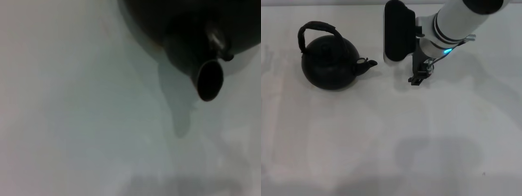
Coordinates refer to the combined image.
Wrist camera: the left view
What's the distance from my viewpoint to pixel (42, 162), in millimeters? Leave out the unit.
179
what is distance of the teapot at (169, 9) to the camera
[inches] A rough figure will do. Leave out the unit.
6
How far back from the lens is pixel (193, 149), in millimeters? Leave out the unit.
215
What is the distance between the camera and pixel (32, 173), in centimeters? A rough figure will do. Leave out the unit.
18
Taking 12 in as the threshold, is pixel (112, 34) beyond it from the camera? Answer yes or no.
No
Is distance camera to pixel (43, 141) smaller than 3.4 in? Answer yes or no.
No
